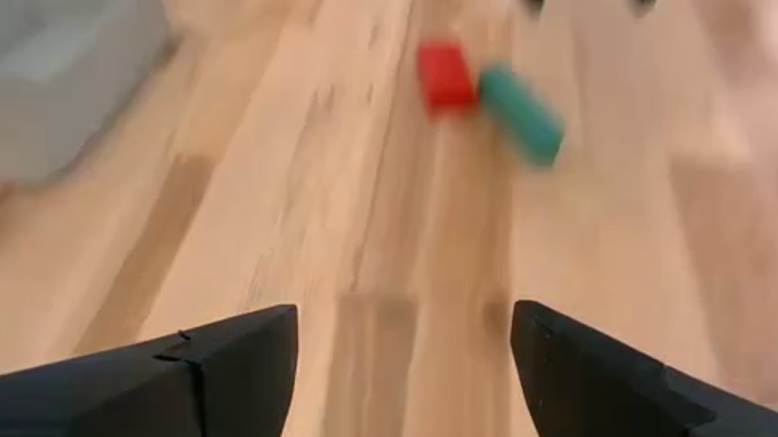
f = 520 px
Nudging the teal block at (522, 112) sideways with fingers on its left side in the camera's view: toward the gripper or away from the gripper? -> away from the gripper
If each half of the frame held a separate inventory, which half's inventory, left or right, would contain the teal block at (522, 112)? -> right
